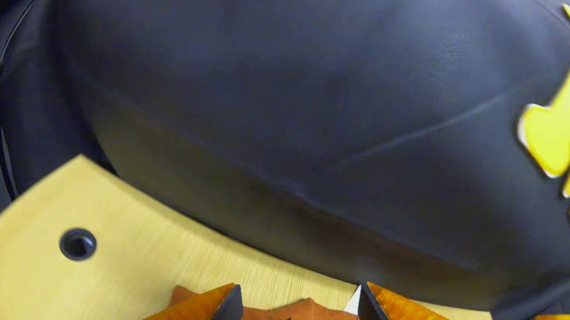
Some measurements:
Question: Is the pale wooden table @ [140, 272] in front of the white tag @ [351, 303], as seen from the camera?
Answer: Yes.

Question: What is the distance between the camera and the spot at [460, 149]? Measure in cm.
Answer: Somewhere near 14 centimetres.

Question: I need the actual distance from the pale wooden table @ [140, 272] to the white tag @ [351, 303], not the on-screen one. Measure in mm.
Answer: Roughly 282 millimetres.

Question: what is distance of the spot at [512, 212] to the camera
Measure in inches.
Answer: The camera is 6 inches from the spot at [512, 212].

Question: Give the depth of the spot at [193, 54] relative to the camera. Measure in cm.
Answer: I'd say 16 centimetres.

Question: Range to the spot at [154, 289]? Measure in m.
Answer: About 0.21 metres.

